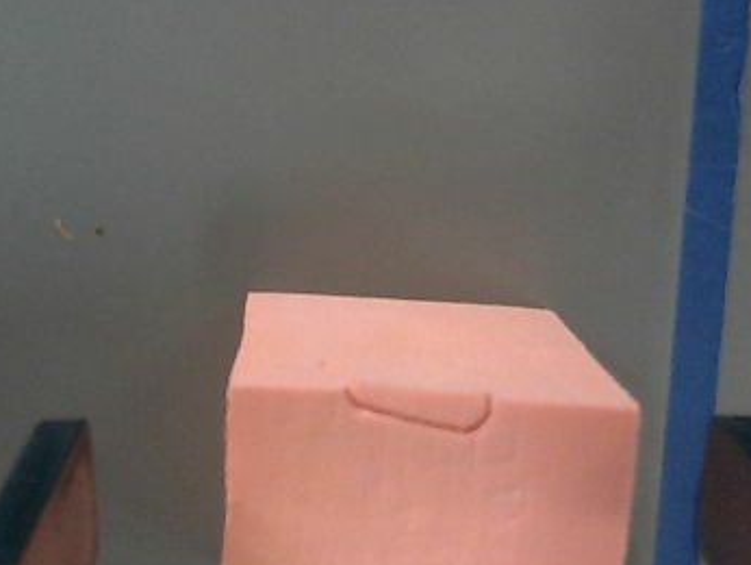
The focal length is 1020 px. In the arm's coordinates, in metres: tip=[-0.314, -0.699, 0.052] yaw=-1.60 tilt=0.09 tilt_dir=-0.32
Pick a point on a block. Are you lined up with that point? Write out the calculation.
Block: pixel (430, 457)
Where the gripper would land: (394, 445)
Error right in the picture ~ 0.004 m
Error up in the picture ~ 0.003 m
Picture right, in the arm's axes = (cos(yaw), sin(yaw)) = (cos(-1.60), sin(-1.60)) = (-0.029, -1.000)
Picture up, in the arm's axes = (-sin(yaw), cos(yaw)) = (1.000, -0.029)
Move = error right * picture right + error up * picture up = 0.004 * (-0.029, -1.000) + 0.003 * (1.000, -0.029) = (0.003, -0.004) m
Target = tip + move = (-0.314, -0.699) + (0.003, -0.004) = (-0.311, -0.703) m
Length of the move = sqrt(0.003**2 + (-0.004)**2) = 0.005 m
Lined up (within 0.02 m)? 0.005 < 0.02, so yes
